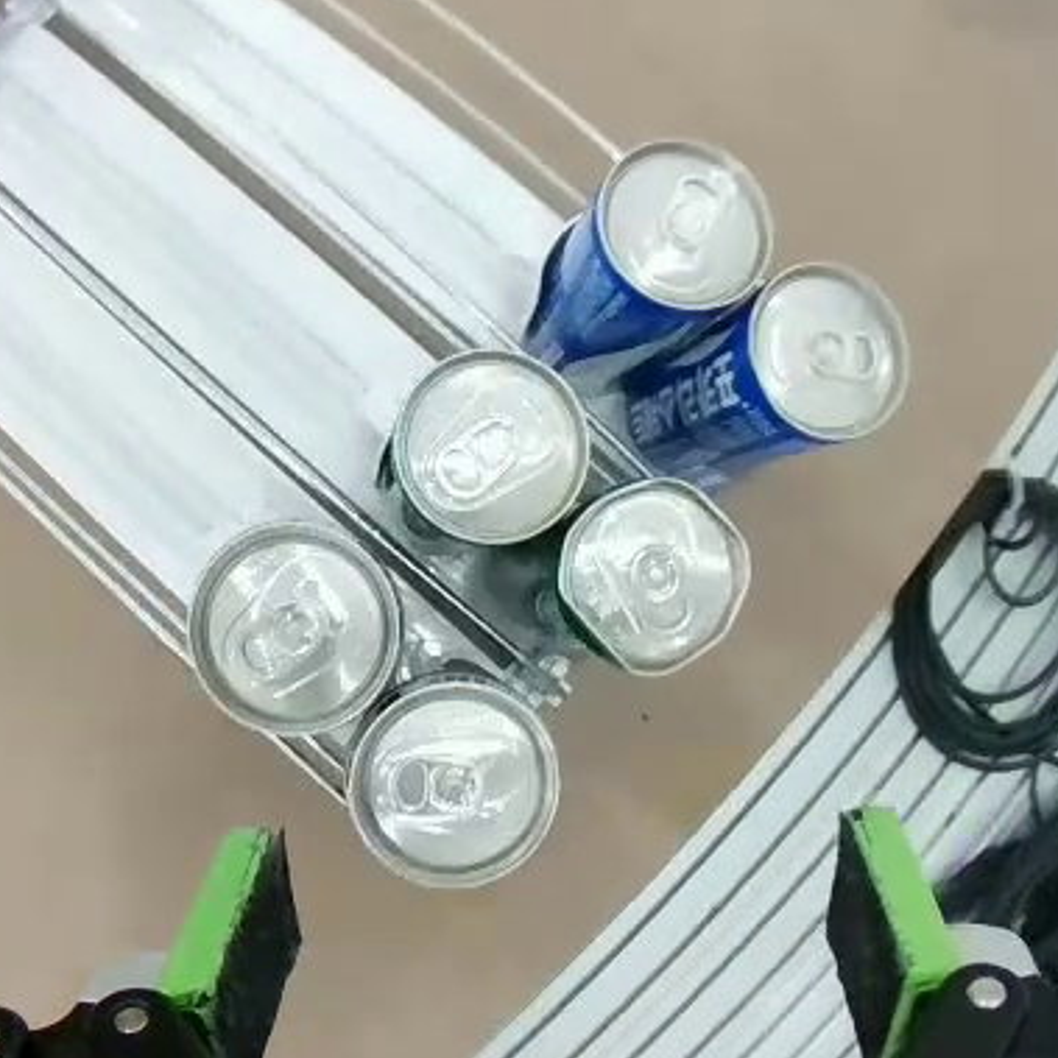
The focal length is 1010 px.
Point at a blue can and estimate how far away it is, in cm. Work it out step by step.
Pixel: (808, 369)
Edge pixels: (730, 322), (813, 449)
Size in pixels = √((813 − 730)² + (449 − 322)²) = 152 px
True size ≈ 4.2 cm
Distance = focal length × true size / size in pixels = 1010 × 4.2 / 152 = 27.9 cm
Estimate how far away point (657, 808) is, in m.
0.401
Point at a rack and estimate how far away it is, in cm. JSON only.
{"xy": [163, 249], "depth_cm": 39.1}
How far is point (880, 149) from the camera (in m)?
0.419
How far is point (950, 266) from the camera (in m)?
0.418
